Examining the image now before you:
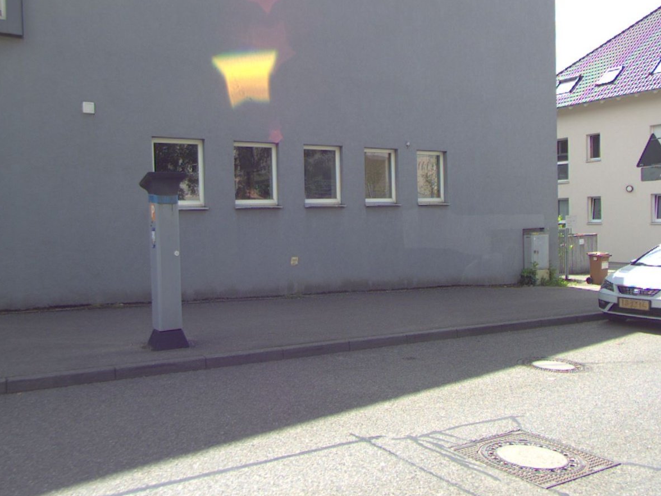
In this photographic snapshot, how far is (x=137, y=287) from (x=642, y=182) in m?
24.0

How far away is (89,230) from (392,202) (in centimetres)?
673

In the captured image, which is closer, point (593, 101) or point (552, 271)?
point (552, 271)

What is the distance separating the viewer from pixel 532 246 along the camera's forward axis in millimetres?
15611

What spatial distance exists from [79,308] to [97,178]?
2.20m

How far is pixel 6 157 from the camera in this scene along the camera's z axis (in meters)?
8.13

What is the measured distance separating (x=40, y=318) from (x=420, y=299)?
21.1 ft

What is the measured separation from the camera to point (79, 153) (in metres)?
8.78

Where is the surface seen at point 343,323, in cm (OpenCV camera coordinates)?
(17, 101, 780)

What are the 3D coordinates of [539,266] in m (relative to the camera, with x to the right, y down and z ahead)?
(5.68, 0.47, 15.77)

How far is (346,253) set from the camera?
477 inches

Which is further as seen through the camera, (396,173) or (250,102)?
(396,173)

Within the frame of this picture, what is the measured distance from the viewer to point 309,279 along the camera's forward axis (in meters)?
11.5

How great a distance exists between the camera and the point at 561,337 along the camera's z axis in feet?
26.0

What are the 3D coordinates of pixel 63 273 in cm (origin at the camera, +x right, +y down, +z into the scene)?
(-437, 40, 871)

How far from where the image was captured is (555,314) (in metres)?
9.90

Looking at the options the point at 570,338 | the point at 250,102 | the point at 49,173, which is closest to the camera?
the point at 570,338

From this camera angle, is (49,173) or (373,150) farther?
(373,150)

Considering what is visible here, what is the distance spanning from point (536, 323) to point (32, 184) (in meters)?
8.33

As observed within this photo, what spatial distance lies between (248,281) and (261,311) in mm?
2354

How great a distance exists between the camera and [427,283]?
1291cm

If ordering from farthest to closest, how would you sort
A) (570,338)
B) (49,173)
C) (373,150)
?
(373,150) > (49,173) > (570,338)

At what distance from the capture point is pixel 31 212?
8.39 m
